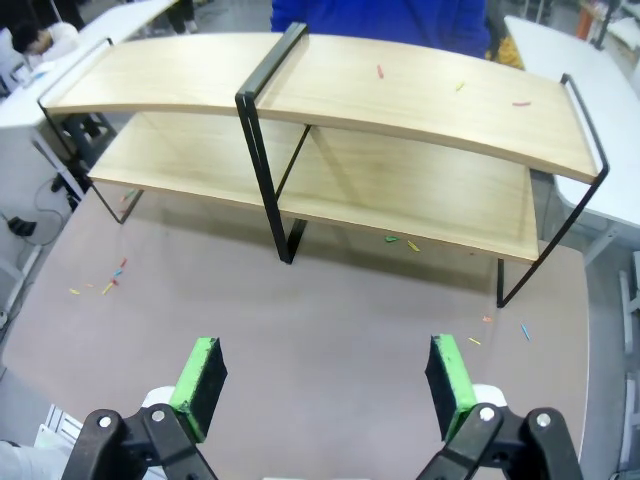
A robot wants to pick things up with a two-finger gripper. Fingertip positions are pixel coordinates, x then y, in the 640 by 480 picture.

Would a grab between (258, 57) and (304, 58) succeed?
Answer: Yes

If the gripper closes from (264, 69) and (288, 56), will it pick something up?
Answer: No

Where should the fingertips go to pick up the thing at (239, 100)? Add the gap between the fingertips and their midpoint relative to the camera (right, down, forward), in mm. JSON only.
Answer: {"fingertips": [[260, 56], [296, 68]], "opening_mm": 65, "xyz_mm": [-55, -238, 422]}

